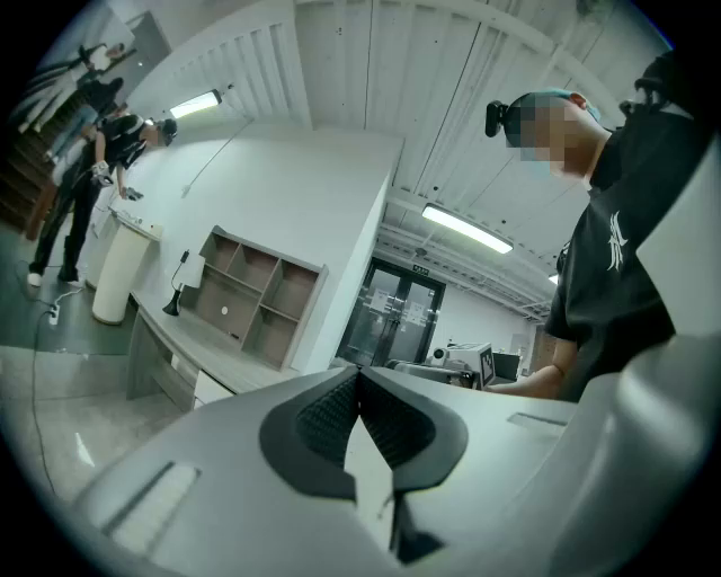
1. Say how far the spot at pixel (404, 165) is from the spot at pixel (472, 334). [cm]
About 375.7 cm.
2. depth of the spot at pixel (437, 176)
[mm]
About 1676 mm.
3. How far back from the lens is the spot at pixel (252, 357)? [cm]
About 77.1 cm.
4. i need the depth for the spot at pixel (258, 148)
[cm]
About 132.9 cm.
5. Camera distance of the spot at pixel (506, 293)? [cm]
About 328.9 cm.
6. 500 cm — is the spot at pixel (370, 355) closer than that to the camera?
Yes.
